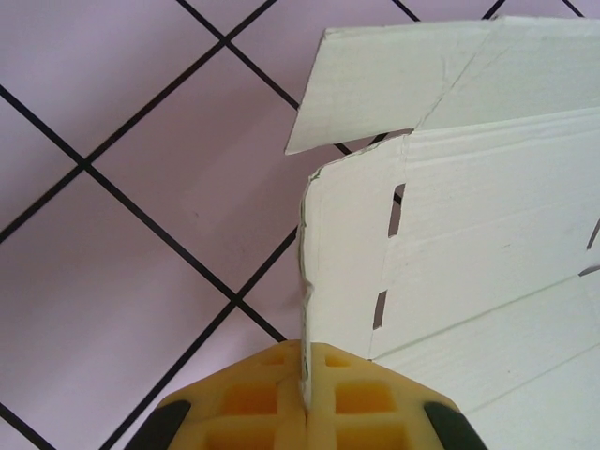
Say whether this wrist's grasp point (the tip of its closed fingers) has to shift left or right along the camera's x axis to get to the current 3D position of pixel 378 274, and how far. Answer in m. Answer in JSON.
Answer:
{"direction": "right", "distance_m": 0.030}

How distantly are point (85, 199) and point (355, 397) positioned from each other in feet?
0.535

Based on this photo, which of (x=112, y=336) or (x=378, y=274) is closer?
(x=378, y=274)

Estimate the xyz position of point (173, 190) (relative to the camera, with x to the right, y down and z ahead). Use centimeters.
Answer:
(-6.3, -1.8, 18.7)

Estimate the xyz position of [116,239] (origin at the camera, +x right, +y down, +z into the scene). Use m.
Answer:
(-0.088, 0.006, 0.178)

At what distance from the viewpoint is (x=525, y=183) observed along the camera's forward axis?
0.537ft

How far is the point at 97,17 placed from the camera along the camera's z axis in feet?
0.632

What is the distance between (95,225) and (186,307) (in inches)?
2.32

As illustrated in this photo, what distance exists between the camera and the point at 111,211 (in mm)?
180

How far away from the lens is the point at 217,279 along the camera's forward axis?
185mm

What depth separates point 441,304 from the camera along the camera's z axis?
0.172 metres

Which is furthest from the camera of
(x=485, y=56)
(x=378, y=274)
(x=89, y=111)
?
(x=89, y=111)

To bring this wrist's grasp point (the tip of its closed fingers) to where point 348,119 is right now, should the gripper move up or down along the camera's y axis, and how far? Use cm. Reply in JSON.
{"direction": "up", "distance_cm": 6.3}

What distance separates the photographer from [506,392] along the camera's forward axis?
19.8 cm

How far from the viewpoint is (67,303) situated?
170 mm

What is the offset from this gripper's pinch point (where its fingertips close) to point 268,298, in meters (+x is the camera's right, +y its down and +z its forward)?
(-0.016, 0.002, 0.094)

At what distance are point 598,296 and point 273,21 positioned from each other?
9.97 inches

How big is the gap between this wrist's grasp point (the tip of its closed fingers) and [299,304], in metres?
0.092

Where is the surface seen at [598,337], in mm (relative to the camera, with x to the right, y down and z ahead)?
(179, 65, 218)

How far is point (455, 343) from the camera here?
185mm

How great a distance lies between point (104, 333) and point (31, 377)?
3.4 cm

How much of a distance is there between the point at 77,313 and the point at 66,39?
5.44 inches

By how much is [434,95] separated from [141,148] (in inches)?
5.71

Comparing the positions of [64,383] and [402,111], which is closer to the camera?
[402,111]

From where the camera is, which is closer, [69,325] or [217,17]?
[69,325]

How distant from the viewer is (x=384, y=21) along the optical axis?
22.7cm

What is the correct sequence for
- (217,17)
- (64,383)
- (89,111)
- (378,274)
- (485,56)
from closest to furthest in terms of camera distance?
(485,56) < (378,274) < (64,383) < (89,111) < (217,17)
